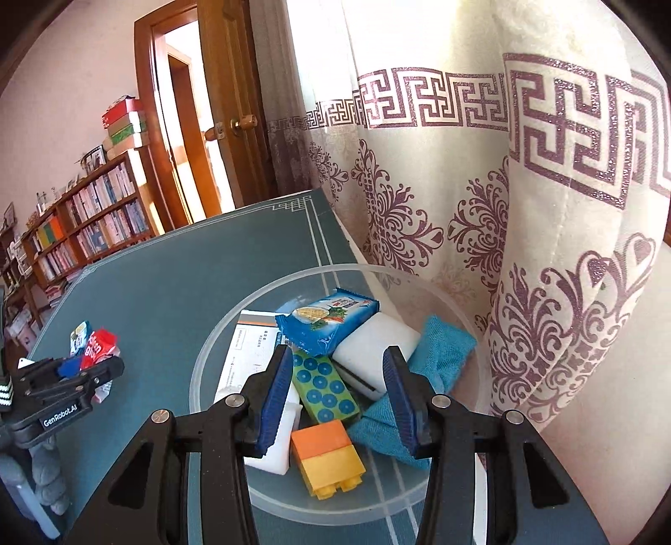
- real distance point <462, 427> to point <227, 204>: 321.6 cm
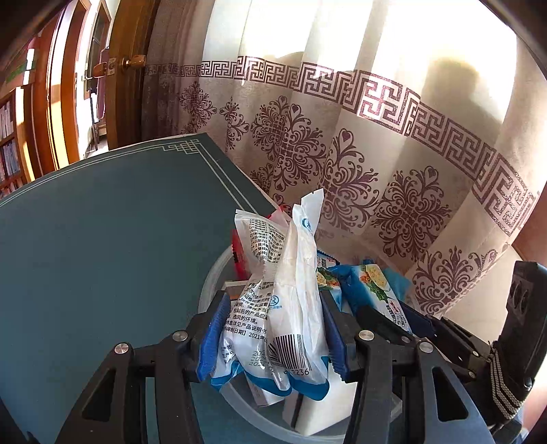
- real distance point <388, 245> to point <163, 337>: 31.1 cm
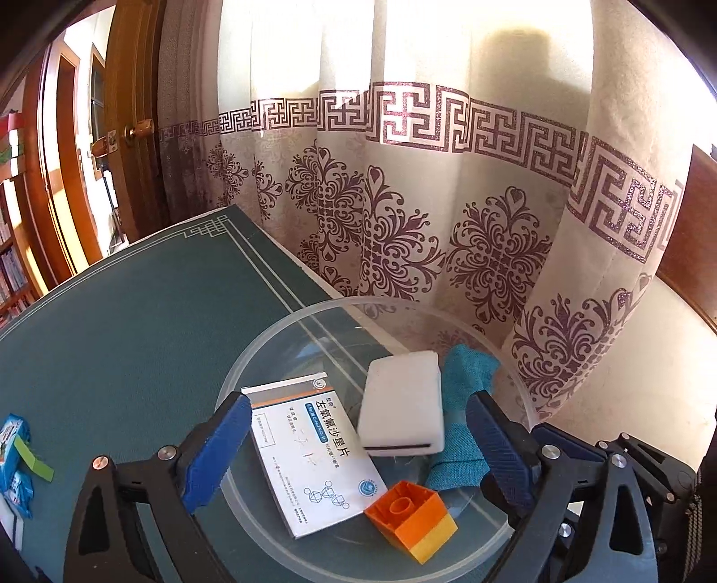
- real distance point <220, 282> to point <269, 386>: 18.8 cm
